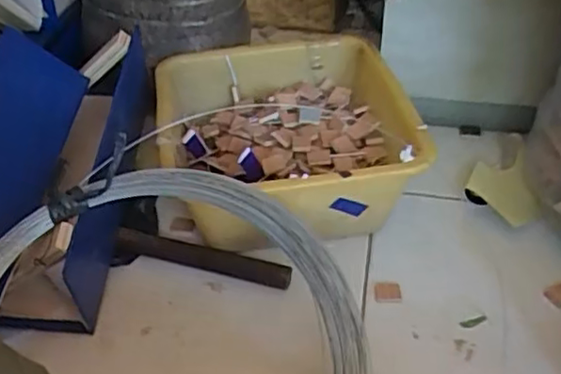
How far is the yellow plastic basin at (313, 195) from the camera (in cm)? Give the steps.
Opposite edges: (156, 125), (424, 125)
Real size ≈ 30.9 cm
Size in the image = 424 - 156 = 268 px
Focal length ≈ 630 px
Depth = focal length × real size / size in the image = 630 × 30.9 / 268 = 72.6 cm
